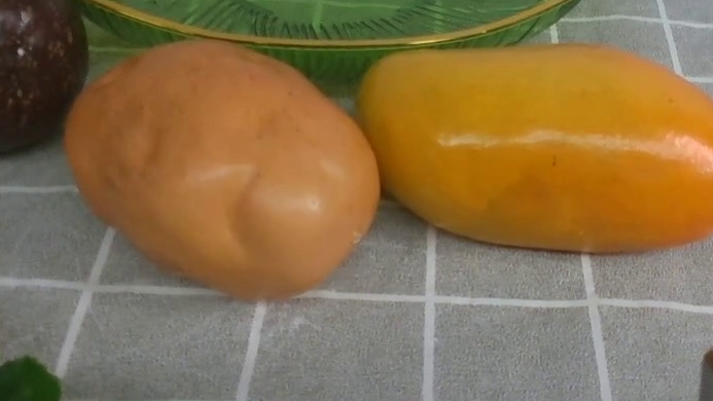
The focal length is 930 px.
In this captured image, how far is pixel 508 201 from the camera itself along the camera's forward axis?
26.5 cm

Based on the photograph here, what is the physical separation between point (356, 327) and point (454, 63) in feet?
0.28

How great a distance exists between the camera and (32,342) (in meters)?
0.27

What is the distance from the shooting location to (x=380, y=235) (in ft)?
0.97

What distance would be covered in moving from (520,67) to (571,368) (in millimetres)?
90

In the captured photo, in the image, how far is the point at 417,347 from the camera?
264 mm

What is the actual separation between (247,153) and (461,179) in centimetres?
6.2

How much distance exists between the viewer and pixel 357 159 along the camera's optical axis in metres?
0.25

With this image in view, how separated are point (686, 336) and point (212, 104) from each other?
0.15 metres

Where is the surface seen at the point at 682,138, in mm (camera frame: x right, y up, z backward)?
(93, 18, -257)

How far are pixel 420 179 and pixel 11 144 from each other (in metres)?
0.14

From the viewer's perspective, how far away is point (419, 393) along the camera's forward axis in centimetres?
25.3

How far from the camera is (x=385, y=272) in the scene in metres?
0.28

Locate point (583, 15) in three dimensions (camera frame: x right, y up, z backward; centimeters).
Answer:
(9.6, 7.8, -38.6)

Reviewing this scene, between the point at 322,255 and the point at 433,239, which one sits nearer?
the point at 322,255

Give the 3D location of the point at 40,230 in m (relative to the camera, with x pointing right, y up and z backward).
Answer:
(-0.096, -0.009, -0.301)

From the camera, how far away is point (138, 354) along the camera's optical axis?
0.27 metres

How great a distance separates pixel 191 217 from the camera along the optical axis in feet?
0.80

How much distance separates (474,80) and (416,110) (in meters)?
0.02
